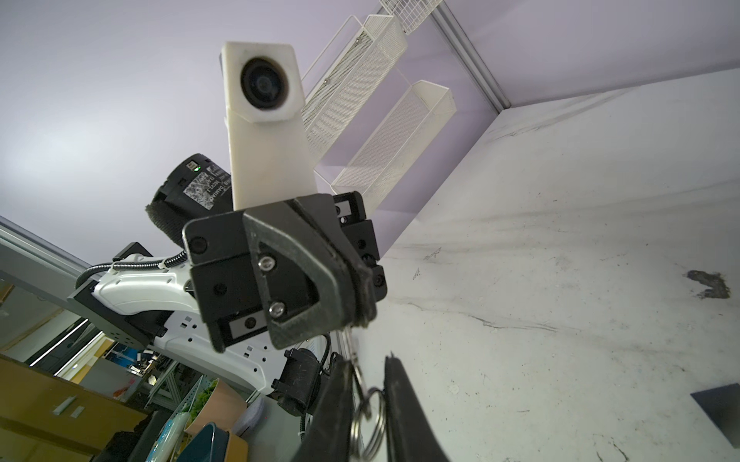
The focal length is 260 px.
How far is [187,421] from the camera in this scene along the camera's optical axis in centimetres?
81.0

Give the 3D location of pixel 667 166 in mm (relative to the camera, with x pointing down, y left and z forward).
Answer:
(-66, -374, 321)

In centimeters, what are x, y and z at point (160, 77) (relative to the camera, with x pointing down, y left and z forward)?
(-29.8, 44.6, 56.5)

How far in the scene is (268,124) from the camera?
135 millimetres

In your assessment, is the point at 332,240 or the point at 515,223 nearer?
the point at 332,240

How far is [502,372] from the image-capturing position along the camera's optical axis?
0.325 metres

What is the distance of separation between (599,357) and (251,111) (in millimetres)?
370

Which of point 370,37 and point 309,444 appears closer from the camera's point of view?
point 309,444

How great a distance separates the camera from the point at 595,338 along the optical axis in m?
0.276

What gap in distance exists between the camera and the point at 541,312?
1.088 feet

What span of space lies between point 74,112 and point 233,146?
0.714 metres

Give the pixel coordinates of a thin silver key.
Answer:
(349,340)

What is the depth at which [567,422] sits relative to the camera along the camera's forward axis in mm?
254

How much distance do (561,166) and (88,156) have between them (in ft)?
3.160

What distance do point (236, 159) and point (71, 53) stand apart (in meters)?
0.717

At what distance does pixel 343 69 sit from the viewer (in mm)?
615

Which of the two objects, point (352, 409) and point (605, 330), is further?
point (605, 330)

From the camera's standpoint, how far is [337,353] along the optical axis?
560 mm
